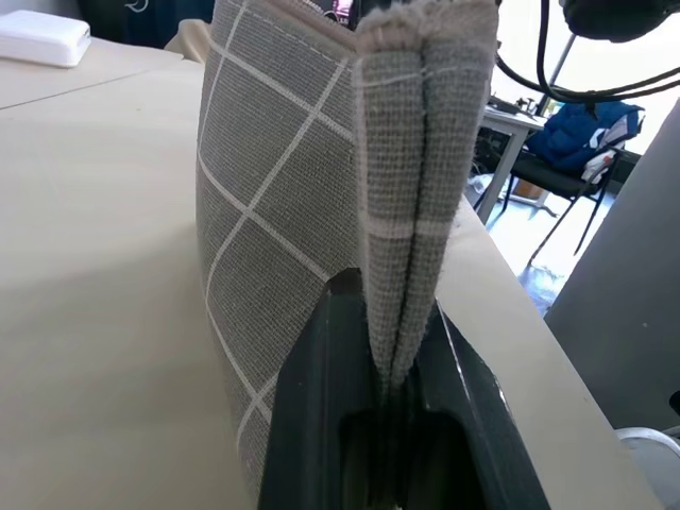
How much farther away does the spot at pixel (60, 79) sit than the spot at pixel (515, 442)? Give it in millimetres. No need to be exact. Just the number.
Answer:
379
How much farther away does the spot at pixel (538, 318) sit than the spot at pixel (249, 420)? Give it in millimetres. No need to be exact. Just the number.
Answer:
141
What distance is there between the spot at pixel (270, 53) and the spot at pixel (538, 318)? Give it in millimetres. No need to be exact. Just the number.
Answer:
211
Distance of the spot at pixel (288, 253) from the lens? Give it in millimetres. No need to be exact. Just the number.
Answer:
110
